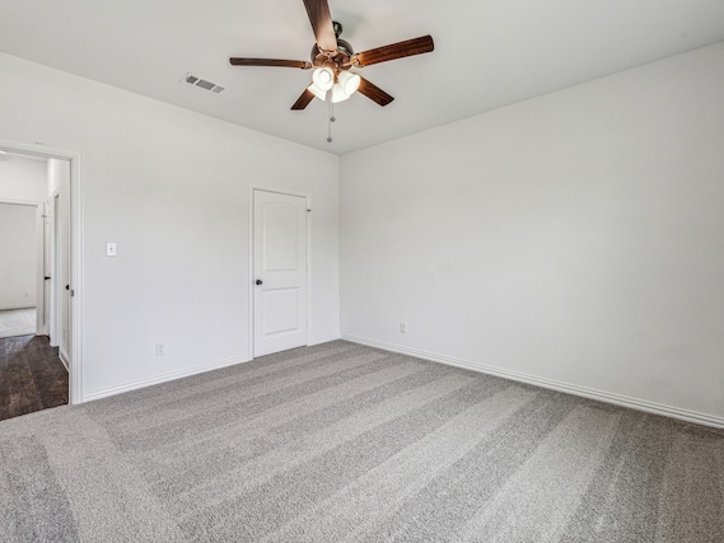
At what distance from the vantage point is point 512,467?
2.05m

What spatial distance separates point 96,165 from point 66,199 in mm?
962

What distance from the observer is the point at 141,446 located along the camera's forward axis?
85.2 inches

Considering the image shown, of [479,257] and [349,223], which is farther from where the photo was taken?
[349,223]

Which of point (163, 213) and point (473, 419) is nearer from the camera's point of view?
point (473, 419)

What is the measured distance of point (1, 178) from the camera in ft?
15.4

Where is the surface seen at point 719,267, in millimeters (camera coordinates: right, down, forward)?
(2452, -27, 2538)

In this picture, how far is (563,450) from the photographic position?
2.24 metres

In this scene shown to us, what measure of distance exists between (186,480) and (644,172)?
3.73m

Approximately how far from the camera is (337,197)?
16.7 ft

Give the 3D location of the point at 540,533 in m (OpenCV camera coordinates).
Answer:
(0.77, 1.14, 1.57)

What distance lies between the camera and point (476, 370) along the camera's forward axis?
3731 mm

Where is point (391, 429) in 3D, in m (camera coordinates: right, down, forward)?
(0.20, 1.10, 2.47)

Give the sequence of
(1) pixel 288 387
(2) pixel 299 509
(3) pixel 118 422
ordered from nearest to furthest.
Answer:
(2) pixel 299 509
(3) pixel 118 422
(1) pixel 288 387

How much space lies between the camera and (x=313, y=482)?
1.86 meters

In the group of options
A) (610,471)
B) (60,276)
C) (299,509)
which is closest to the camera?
(299,509)

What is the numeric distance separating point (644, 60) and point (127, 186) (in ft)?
14.0

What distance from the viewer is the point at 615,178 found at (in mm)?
2896

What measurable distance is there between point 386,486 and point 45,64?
379cm

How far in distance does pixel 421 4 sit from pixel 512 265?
2.32 meters

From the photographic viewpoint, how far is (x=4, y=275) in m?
7.32

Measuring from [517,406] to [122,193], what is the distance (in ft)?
12.5

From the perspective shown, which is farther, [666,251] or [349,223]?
[349,223]
